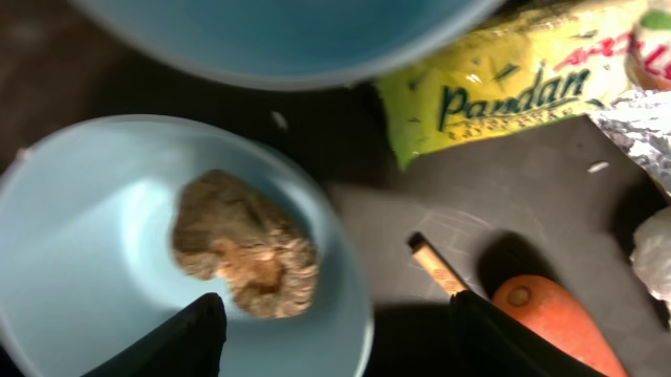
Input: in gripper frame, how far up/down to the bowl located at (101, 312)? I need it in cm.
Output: 2.6 cm down
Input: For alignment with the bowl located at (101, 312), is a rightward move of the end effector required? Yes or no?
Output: no
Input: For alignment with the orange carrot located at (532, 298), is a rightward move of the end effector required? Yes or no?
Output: yes
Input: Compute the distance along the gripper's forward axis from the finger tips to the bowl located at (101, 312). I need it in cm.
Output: about 2.3 cm
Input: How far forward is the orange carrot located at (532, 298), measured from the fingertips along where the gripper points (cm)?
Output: about 1.9 cm
